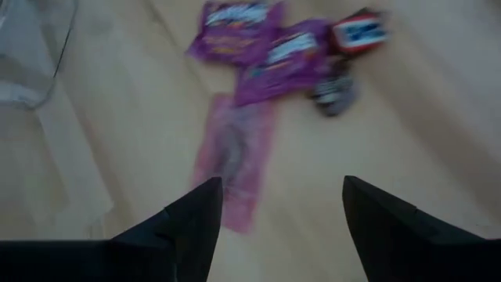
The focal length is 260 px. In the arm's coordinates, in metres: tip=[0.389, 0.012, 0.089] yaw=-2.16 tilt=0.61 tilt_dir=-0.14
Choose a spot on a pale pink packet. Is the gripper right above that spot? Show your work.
Pale pink packet: at (234, 160)
Spot straight below the gripper: (301, 188)
Error right in the picture ≈ -0.057 m
Error up in the picture ≈ 0.024 m
Picture right, in the arm's axes = (cos(yaw), sin(yaw)) = (cos(-2.16), sin(-2.16)) = (-0.556, -0.831)
Picture up, in the arm's axes = (-sin(yaw), cos(yaw)) = (0.831, -0.556)
Move = error right × picture right + error up × picture up = -0.057 × (-0.556, -0.831) + 0.024 × (0.831, -0.556) = (0.052, 0.034) m
Goal = tip + move = (0.389, 0.012) + (0.052, 0.034) = (0.441, 0.046) m
Distance to move = √(0.052² + 0.034²) = 0.062 m
Lined up (within 0.02 m)? 0.062 ≥ 0.02, so no
